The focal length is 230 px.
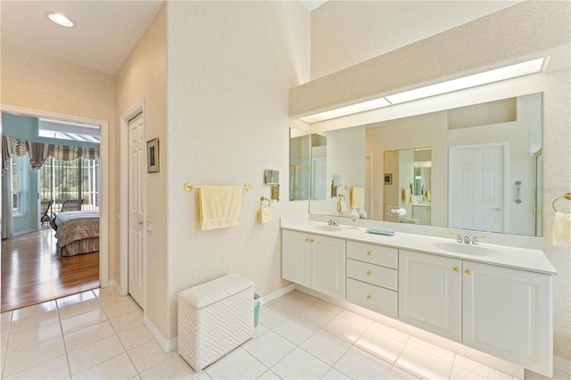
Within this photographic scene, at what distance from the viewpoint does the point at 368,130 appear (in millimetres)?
2744

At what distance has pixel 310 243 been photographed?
2.62 m

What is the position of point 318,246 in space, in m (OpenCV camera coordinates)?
(0.36, 0.62, 2.54)

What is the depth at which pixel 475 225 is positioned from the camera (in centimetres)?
207

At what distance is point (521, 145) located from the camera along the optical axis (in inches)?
74.3

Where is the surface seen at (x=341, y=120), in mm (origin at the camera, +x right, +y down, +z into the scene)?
(717, -889, 3012)

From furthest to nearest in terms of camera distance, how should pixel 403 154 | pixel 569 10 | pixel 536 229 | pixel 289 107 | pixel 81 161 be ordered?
pixel 81 161 → pixel 289 107 → pixel 403 154 → pixel 536 229 → pixel 569 10

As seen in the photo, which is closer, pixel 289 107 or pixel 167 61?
pixel 167 61

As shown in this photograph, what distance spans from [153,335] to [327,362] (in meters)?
1.53

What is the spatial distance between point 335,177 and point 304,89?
1155 mm

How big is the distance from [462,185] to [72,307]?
423 cm

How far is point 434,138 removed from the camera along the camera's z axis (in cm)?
229

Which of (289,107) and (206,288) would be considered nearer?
(206,288)

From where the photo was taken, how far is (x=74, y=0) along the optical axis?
6.13 feet

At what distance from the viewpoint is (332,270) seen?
2.43 m

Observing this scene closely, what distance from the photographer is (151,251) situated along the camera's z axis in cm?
213

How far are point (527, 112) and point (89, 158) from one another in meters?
9.34

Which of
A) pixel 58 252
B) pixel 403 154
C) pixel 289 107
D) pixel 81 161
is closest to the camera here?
pixel 403 154

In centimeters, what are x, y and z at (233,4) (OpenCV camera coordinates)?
(-52, -185, 234)

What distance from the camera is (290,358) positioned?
6.14ft

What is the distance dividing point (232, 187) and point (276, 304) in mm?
1490

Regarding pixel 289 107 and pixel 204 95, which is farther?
pixel 289 107

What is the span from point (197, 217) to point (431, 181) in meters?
2.25
